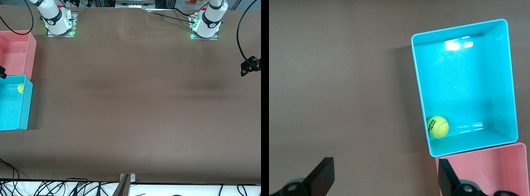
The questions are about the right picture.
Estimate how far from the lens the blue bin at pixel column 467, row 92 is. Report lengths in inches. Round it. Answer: 22 in
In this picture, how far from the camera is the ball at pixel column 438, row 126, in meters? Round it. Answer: 0.50 m
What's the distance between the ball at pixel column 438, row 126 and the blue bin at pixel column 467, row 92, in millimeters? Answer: 149 mm
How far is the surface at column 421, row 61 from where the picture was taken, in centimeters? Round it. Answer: 54 cm
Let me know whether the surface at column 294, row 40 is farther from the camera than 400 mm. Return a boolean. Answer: true
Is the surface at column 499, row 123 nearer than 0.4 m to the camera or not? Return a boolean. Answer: false
